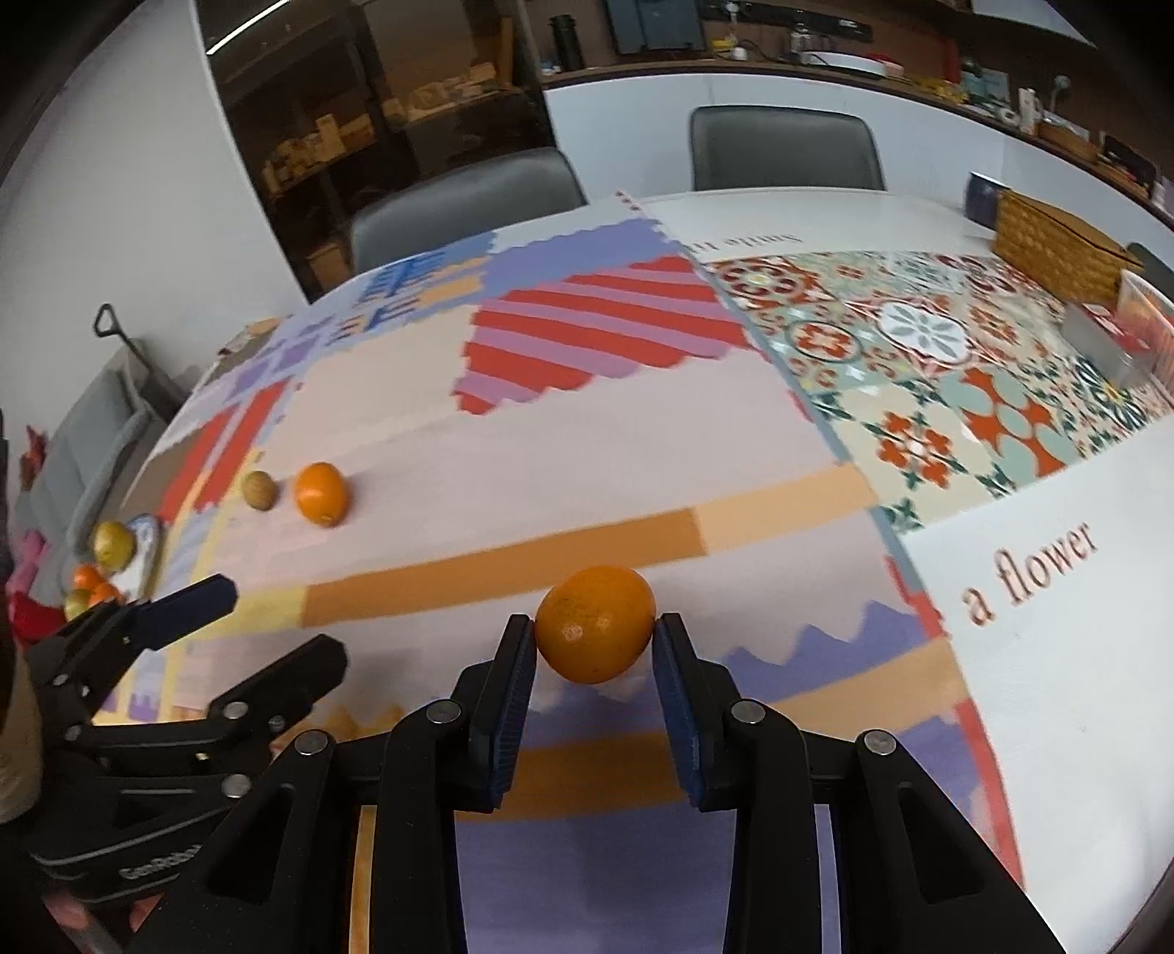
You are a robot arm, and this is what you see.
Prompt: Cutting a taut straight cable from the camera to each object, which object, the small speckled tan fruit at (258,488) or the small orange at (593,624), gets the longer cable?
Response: The small speckled tan fruit

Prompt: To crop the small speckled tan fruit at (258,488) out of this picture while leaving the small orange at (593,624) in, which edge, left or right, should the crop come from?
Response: Left

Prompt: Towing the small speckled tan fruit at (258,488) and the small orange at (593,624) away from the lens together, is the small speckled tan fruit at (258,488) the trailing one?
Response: No

